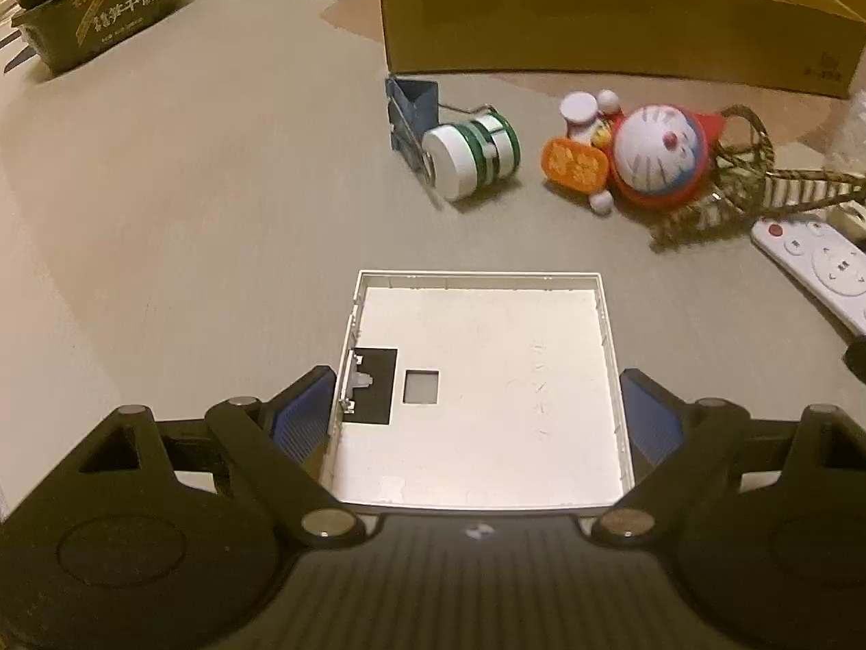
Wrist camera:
The physical width of the green-and-white spool comes out to 38 millimeters.
The real-world distance between the round cartoon toy seen at x=654, y=153 and the white square tray seen at x=524, y=428 is approximately 115 millimeters.
